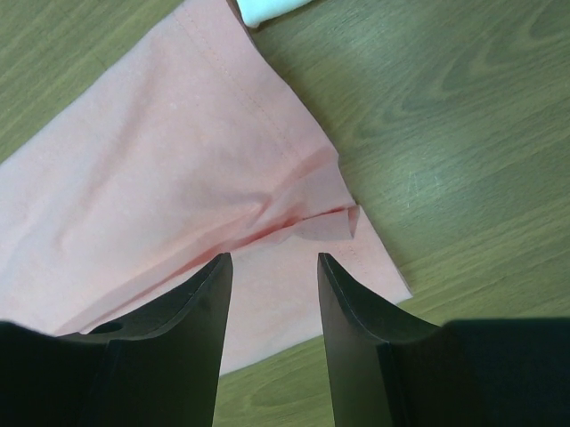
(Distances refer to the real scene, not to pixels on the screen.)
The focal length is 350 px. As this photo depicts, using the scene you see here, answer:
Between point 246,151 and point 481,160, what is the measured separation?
0.132 m

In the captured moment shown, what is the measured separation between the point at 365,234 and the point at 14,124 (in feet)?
0.740

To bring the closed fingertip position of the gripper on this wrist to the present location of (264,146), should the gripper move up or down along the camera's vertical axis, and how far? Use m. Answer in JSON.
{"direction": "up", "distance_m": 0.059}

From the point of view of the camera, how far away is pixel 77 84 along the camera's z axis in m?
0.199

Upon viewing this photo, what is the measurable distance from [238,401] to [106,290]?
13.5 centimetres

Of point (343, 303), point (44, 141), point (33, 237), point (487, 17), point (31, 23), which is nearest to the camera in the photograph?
point (343, 303)

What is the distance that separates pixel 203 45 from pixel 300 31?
0.051m

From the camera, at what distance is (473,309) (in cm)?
22.7

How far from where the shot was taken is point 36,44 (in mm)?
193

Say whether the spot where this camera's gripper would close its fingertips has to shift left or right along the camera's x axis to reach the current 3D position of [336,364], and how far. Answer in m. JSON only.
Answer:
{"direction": "right", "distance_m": 0.020}

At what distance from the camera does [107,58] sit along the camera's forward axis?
7.61 inches

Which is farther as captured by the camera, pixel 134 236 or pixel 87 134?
pixel 134 236

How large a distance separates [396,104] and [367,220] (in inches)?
2.67

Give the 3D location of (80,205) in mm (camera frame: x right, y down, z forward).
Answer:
(-135, -7, 226)

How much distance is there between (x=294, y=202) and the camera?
0.679 ft

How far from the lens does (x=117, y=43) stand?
189 mm

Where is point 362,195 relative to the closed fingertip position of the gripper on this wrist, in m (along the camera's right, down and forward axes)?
(0.050, -0.032, 0.058)

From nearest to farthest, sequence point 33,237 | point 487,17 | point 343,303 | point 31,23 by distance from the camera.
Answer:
1. point 343,303
2. point 487,17
3. point 31,23
4. point 33,237

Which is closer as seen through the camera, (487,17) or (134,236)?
(487,17)

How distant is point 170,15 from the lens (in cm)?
17.8

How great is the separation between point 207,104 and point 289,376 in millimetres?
202

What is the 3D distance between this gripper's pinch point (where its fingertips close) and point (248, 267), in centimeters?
8.5

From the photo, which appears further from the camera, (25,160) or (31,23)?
(25,160)

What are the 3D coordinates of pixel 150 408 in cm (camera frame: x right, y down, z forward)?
(-2.6, 3.7, 6.6)

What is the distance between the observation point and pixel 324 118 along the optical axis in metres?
0.193

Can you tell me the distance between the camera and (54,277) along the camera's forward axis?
24.9 centimetres

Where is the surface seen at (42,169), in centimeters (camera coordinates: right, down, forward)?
(-15.5, -2.9, 21.9)
